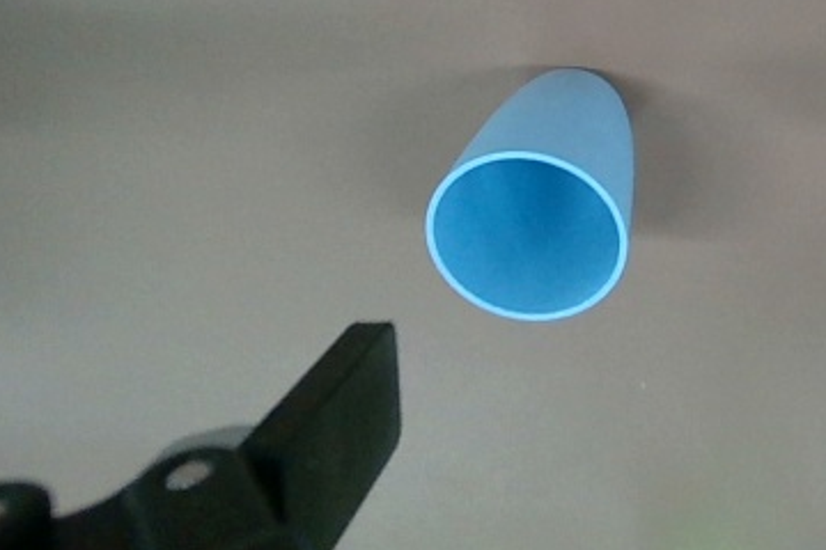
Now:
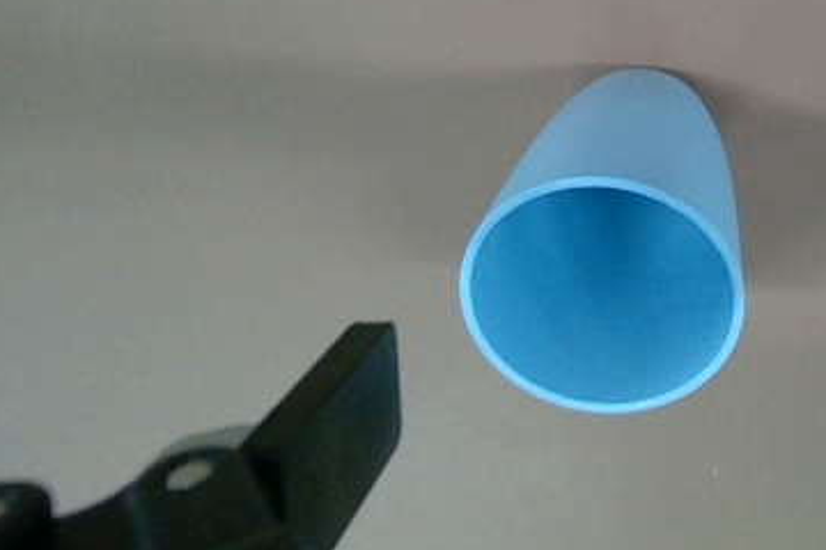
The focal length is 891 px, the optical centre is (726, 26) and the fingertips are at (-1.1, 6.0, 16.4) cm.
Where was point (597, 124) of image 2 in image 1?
[536, 112]
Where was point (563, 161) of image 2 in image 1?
[509, 138]
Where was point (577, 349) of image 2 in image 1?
[518, 275]
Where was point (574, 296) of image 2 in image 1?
[518, 237]
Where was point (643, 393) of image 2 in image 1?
[563, 305]
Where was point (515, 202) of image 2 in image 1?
[471, 165]
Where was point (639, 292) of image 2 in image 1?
[564, 237]
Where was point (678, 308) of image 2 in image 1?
[591, 248]
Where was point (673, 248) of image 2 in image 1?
[588, 210]
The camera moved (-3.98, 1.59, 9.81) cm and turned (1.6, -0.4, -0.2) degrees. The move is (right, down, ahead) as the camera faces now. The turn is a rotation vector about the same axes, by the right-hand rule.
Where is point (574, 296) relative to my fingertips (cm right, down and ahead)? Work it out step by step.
Match in image 1: (518, 237)
Lens distortion: small
Without the rotation = (518, 237) rotated by (-1.6, 0.4, 0.2) degrees = (522, 262)
Parallax in x = 522 − 574 = -52 px
Pixels from centre = 522 − 726 = -204 px
Depth = (focal length × move right − pixels from centre × move ahead) ÷ parallax = (891 × (-3.98) − (-204) × 9.81) ÷ (-52) = (-3546.18 − (-2001.24)) ÷ (-52) = -1544.94 ÷ (-52) = 29.7 cm
Right of the camera = (x − centre x) × depth ÷ focal length = (574 − 726) × 29.7 ÷ 891 = -5.1 cm
Down from the camera = (y − centre y) × depth ÷ focal length = (296 − 26) × 29.7 ÷ 891 = 9.0 cm
Offset = (right, down, depth) − fingertips = (-5.1, 9.0, 29.7) − (-1.1, 6.0, 16.4) = (-4.0, 3.0, 13.3) cm
Between the fingers? no
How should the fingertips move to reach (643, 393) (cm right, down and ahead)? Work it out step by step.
Match in image 1: (563, 305)
Lens distortion: small
Without the rotation = (563, 305) rotated by (-1.6, 0.4, 0.2) degrees = (567, 332)
Parallax in x = 567 − 643 = -76 px
Pixels from centre = 567 − 726 = -159 px
Depth = (focal length × move right − pixels from centre × move ahead) ÷ parallax = (891 × (-3.98) − (-159) × 9.81) ÷ (-76) = (-3546.18 − (-1559.79)) ÷ (-76) = -1986.39 ÷ (-76) = 26.1 cm
Right of the camera = (x − centre x) × depth ÷ focal length = (643 − 726) × 26.1 ÷ 891 = -2.4 cm
Down from the camera = (y − centre y) × depth ÷ focal length = (393 − 26) × 26.1 ÷ 891 = 10.8 cm
Offset = (right, down, depth) − fingertips = (-2.4, 10.8, 26.1) − (-1.1, 6.0, 16.4) = (-1.3, 4.8, 9.7) cm
Between the fingers? no
